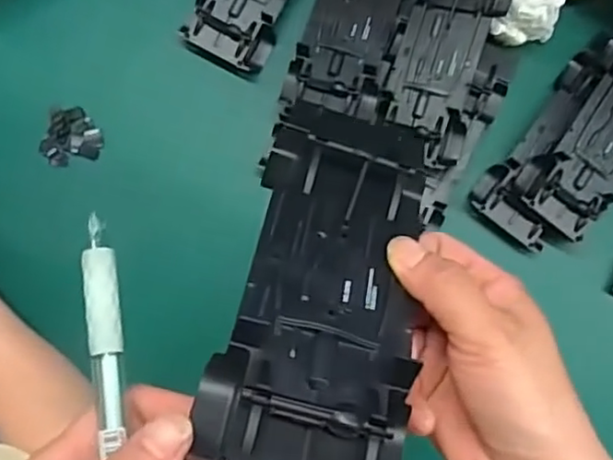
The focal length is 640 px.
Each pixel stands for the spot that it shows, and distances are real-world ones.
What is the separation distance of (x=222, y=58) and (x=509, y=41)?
24.4 centimetres

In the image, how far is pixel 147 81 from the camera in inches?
22.40

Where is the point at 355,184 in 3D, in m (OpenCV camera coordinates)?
(0.022, -0.020, 0.287)

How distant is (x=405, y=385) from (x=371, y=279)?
48 millimetres

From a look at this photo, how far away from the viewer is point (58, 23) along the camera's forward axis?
57.3cm

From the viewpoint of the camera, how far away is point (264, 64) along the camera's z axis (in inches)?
22.41

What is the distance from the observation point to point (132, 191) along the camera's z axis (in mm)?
567

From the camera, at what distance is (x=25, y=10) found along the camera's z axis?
0.573 m

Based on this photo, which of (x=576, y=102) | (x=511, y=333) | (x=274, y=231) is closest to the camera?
(x=511, y=333)

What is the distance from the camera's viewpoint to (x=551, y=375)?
0.247m

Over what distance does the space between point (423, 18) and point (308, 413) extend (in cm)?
41.3

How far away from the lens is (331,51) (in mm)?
529

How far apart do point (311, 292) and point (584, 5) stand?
440 mm

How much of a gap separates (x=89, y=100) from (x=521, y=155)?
0.376m

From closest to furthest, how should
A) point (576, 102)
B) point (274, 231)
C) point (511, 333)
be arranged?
1. point (511, 333)
2. point (274, 231)
3. point (576, 102)

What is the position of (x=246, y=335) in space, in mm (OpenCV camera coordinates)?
(-21, 38, 231)

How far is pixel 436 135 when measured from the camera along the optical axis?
1.673 ft

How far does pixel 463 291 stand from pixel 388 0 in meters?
0.363

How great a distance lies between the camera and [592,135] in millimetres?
515

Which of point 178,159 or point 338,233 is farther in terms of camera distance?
point 178,159

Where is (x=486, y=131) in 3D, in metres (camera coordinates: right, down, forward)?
(0.159, -0.087, 0.557)

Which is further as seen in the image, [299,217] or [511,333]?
[299,217]
